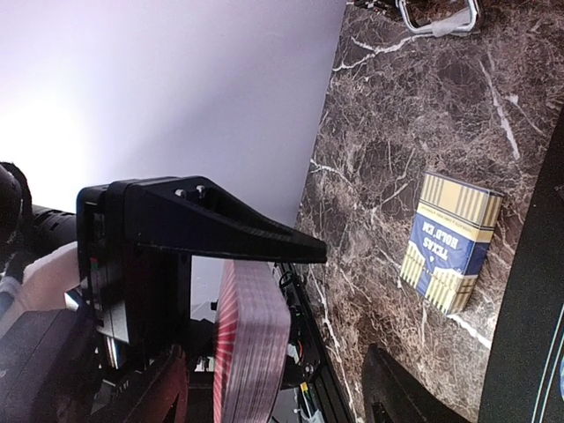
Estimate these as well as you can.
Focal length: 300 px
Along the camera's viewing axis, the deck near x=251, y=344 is 7 centimeters out.
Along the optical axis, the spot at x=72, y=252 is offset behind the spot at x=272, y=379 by 3 centimeters.
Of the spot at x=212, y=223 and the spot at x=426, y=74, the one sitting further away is the spot at x=426, y=74.
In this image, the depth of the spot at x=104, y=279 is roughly 11 centimeters.
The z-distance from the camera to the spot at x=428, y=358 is 21 centimeters.
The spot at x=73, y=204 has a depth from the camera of 52 centimeters.
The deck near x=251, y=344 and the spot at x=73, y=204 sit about 60 centimeters from each other.
